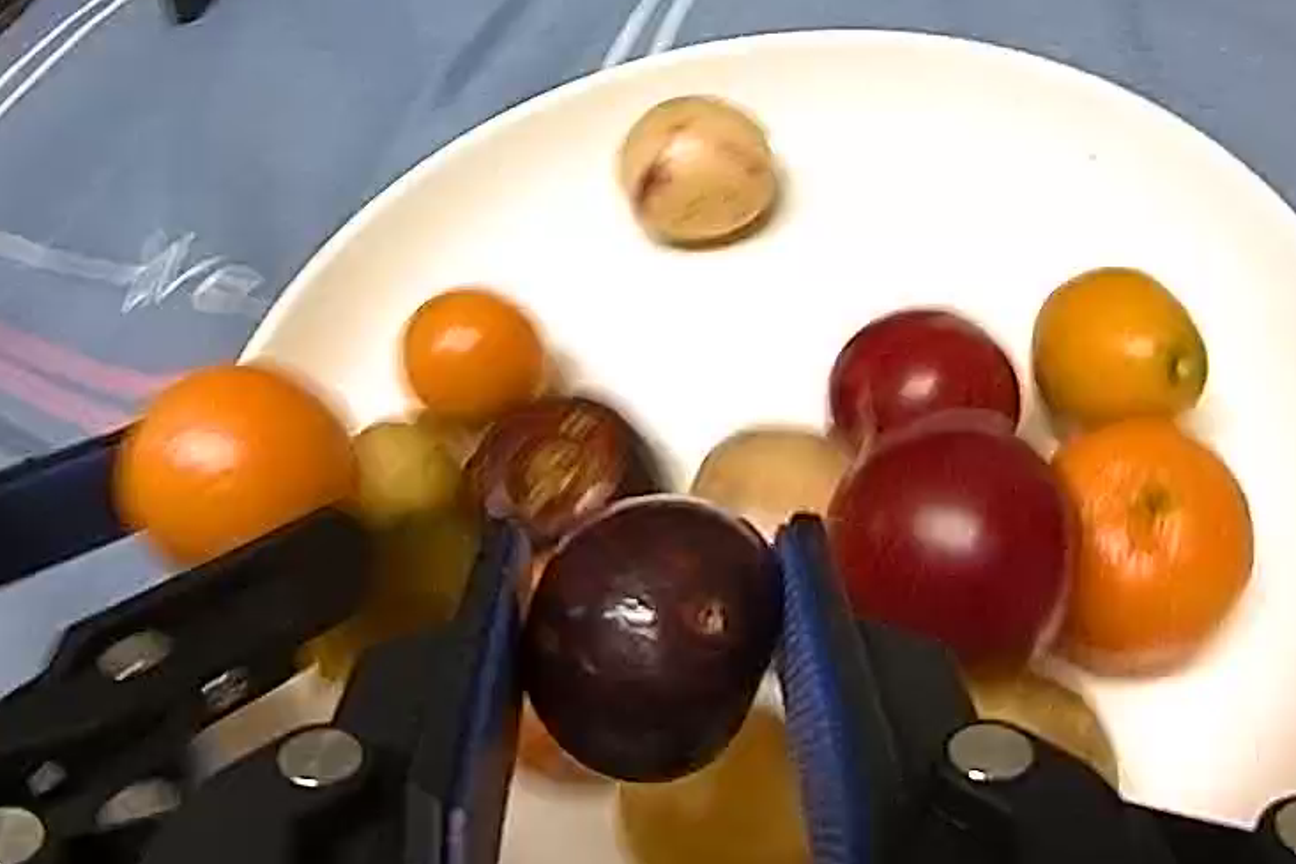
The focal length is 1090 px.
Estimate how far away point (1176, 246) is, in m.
0.236
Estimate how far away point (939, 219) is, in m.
0.271
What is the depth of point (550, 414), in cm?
22.5
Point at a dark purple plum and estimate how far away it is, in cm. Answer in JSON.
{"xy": [651, 638], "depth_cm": 10.2}
